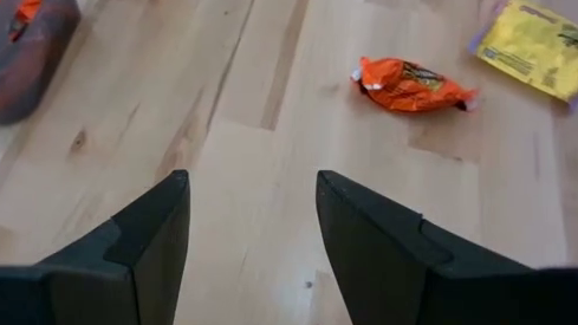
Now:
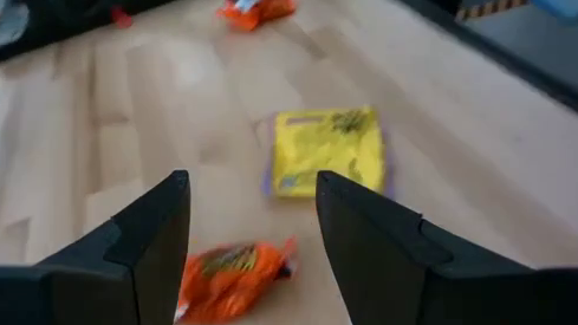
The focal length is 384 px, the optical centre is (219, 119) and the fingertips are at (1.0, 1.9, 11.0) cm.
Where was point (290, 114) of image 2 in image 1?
[528, 2]
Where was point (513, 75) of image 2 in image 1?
out of view
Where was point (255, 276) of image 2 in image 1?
[437, 96]
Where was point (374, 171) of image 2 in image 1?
[571, 85]
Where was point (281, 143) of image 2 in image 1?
[502, 22]
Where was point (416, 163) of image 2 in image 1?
out of view
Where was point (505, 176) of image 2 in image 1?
out of view
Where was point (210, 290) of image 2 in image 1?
[399, 86]
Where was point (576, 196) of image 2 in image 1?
out of view
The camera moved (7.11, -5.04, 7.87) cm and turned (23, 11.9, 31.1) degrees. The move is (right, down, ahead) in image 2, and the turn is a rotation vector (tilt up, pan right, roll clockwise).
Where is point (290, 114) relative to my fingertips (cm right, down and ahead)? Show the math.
Match in image 1: (528, 2)
Lens distortion: small
Without the rotation = (528, 2) rotated by (-23, -11.9, -31.1) degrees = (351, 62)
Parallax in x = 351 - 290 = 61 px
Pixels from centre = 351 - 219 = 132 px
Depth = (focal length * move right - pixels from centre * move ahead) / parallax = (384 * 7.11 - 132 * 7.87) / 61 = (2730.24 - 1038.84) / 61 = 1691.4 / 61 = 27.7 cm
Right of the camera = (x - centre x) * depth / focal length = (290 - 219) * 27.7 / 384 = 5.1 cm
Down from the camera = (y - centre y) * depth / focal length = (114 - 119) * 27.7 / 384 = -0.4 cm
Offset = (right, down, depth) - fingertips = (5.1, -0.4, 27.7) - (1.0, 1.9, 11.0) = (4.1, -2.3, 16.7) cm
Between the fingers? no
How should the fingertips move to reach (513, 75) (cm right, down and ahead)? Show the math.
Match in image 1: out of view, so can't triangulate
Depth ~ 26.7 cm
Right of the camera ~ 20.7 cm
Down from the camera ~ -3.2 cm
Offset = (right, down, depth) - fingertips = (20.7, -3.2, 26.7) - (1.0, 1.9, 11.0) = (19.7, -5.1, 15.7) cm
Between the fingers? no
